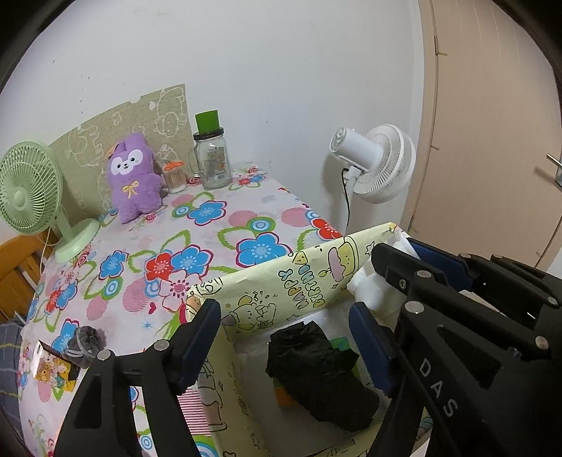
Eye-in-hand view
The real-world distance between the small jar @ (174, 176) and the yellow cartoon-print storage box @ (281, 284) is approximately 18.0 inches.
In camera coordinates, the small jar @ (174, 176) has a depth of 18.7 inches.
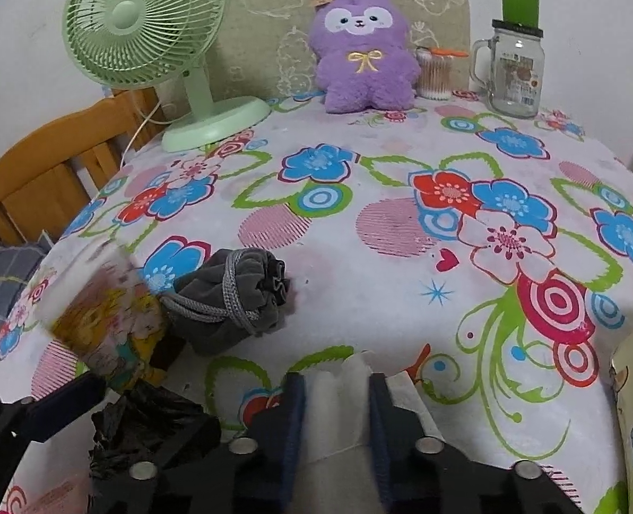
The real-world distance between the swab tub @ (435, 73) and the surface at (158, 399) is approximately 19.4 inches.
In camera coordinates, the surface at (167, 411) has a depth of 4.5 inches.
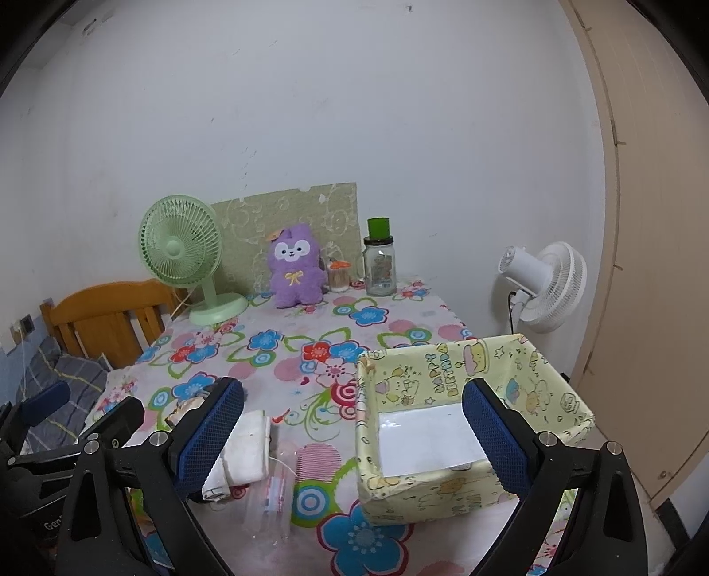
The real-world distance between the yellow box @ (443, 367) and the surface at (162, 287) is approximately 32.0 inches.
In camera coordinates, the surface at (346, 499) has a depth of 8.5 inches.
